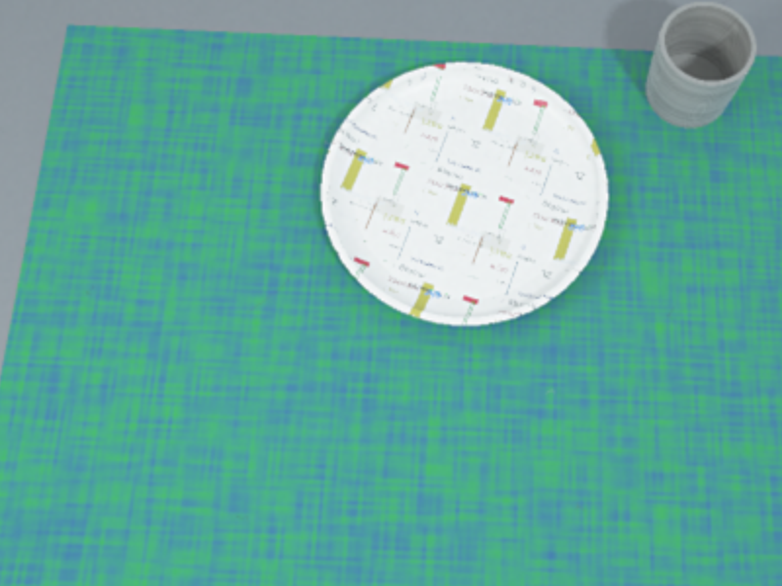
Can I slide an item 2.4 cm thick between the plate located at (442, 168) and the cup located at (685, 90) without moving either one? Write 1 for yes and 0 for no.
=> 1
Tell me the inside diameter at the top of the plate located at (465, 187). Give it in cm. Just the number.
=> 14.3
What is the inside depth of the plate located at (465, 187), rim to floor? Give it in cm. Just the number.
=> 1.0
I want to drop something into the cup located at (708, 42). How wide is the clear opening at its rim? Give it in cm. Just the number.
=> 4.5
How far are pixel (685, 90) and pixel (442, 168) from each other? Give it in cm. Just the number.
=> 13.4
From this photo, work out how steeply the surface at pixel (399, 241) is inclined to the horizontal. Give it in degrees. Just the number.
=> 0
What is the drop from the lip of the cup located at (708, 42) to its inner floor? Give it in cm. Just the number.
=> 4.5
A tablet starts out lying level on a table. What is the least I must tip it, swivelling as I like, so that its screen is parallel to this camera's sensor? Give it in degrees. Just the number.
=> 19
